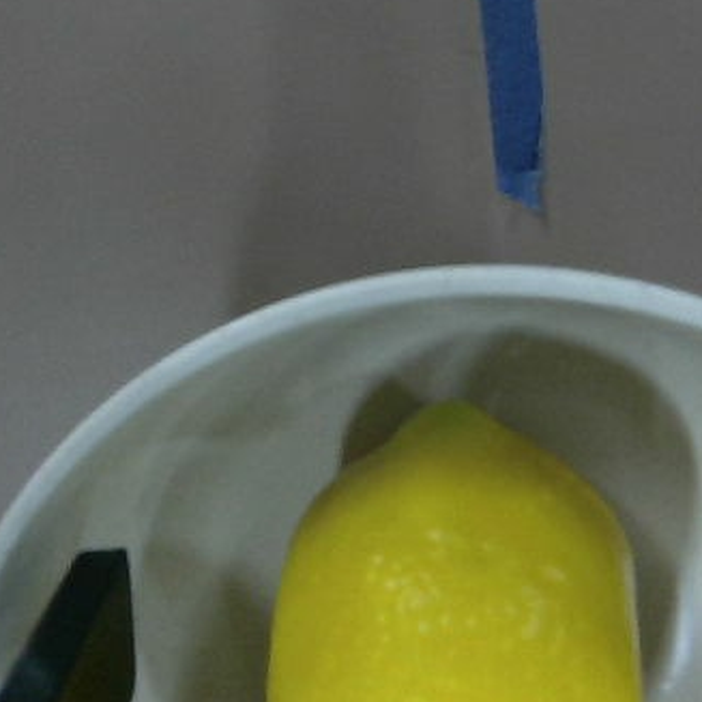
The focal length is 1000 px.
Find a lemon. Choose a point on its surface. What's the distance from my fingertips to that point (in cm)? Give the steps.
Where the fingertips would meet: at (427, 567), depth ≈ 16.0 cm
Lemon: at (458, 582), depth ≈ 13.7 cm
Forward = object depth − fingertip depth = 13.7 − 16.0 = -2.3 cm
Right of the fingertips ≈ 0.2 cm
Down from the fingertips ≈ -0.6 cm
Straight-line distance = √(forward² + right² + down²) = √((-2.3)² + 0.2² + (-0.6)²) = 2.4 cm
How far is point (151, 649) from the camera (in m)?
0.190
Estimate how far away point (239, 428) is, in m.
0.198
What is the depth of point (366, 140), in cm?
18.9
